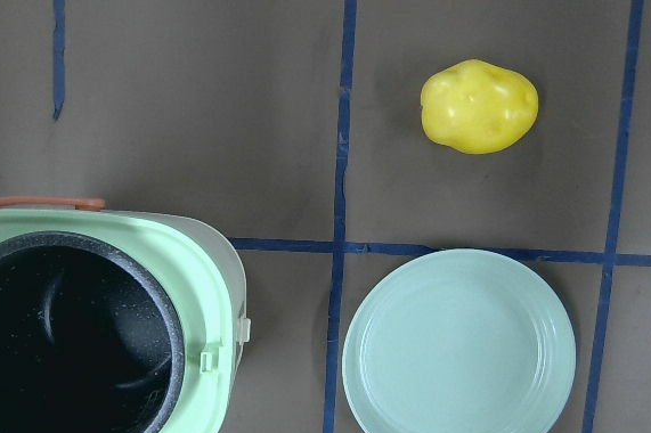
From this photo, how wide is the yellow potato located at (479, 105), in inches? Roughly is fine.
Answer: around 4 inches
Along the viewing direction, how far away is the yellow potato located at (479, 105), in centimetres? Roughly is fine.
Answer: around 40 centimetres
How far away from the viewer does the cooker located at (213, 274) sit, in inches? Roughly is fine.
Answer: around 12 inches
